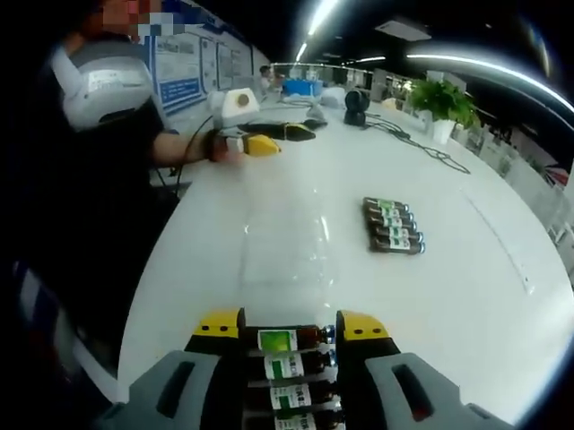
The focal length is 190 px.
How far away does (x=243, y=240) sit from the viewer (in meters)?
0.21

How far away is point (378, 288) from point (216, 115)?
347 mm

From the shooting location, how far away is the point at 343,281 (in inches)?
6.79

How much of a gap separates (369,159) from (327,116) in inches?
18.40

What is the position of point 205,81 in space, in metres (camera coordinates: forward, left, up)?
(2.149, 1.441, 2.215)

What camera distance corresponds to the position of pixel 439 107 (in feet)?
1.72

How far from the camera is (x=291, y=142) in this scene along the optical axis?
17.32 inches

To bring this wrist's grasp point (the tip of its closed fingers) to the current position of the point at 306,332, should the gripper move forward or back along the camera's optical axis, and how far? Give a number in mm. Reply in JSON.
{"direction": "back", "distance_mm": 31}

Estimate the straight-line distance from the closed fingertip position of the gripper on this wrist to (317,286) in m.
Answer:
0.04

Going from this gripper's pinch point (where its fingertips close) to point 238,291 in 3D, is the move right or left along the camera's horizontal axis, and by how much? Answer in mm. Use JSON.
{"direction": "left", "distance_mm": 66}

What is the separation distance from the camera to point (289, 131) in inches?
10.94

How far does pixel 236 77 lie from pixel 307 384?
15.623 ft

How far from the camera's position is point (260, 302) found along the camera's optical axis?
6.14 inches

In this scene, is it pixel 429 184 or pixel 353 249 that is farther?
pixel 429 184

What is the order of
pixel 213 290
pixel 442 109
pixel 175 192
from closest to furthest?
pixel 213 290 → pixel 175 192 → pixel 442 109

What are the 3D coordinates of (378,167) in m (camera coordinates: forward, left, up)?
(0.354, -0.166, 0.110)

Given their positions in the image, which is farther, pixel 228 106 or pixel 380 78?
pixel 380 78

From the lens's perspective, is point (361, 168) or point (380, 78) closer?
point (361, 168)

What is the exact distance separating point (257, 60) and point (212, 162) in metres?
5.91

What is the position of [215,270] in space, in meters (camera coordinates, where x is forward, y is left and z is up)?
(0.178, 0.083, -0.050)

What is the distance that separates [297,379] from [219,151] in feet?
1.24

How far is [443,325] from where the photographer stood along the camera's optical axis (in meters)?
0.12

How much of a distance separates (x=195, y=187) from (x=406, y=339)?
0.36m

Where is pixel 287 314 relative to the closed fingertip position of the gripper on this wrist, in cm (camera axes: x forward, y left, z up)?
(2.1, 1.9, -2.4)

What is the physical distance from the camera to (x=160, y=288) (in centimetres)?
15.5

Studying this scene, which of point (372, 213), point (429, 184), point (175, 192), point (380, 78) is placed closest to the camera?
point (372, 213)

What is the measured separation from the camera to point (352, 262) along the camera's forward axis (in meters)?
0.19
